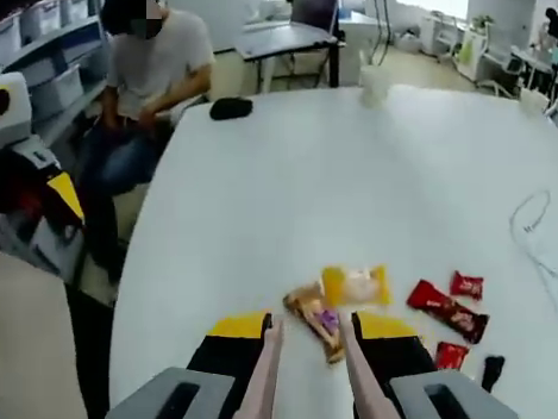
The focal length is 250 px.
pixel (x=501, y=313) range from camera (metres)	0.187
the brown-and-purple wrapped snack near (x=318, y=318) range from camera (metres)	0.217
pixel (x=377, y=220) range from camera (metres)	0.302
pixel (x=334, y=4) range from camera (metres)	0.485
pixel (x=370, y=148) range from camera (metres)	0.401
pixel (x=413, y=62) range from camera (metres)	2.955
